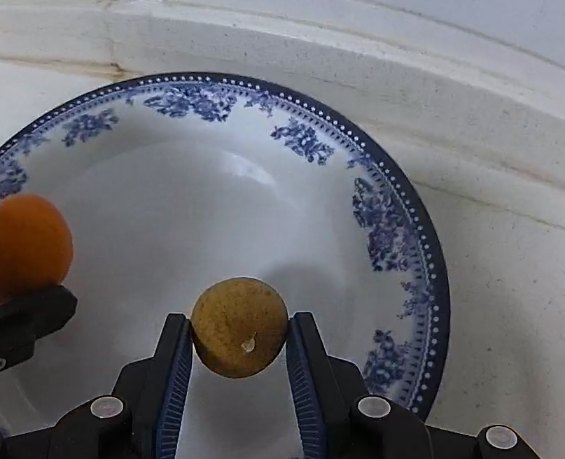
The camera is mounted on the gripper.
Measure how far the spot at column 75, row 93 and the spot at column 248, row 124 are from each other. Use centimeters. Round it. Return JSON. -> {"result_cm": 11}
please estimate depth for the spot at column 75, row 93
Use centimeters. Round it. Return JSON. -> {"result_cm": 22}
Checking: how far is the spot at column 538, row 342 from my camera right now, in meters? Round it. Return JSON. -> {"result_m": 0.16}
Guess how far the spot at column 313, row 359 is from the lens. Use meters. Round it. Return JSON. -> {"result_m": 0.09}
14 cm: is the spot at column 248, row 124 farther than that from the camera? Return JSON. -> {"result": true}
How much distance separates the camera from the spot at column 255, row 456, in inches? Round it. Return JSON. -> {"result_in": 5}
